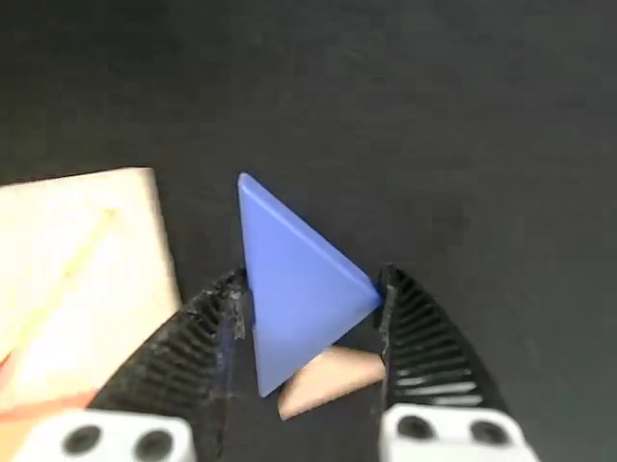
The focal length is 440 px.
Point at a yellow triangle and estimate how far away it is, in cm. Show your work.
Location: (341, 371)
Edge pixels: (281, 395), (377, 355)
Apparent size = √((377 − 281)² + (395 − 355)²) = 104 px
True size ≈ 4.4 cm
Distance = focal length × true size / apparent size = 440 × 4.4 / 104 = 18.6 cm
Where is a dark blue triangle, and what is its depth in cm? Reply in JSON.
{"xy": [285, 284], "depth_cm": 12.3}
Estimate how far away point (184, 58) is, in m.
0.136
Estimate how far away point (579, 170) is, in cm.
17.9
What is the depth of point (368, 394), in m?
0.200
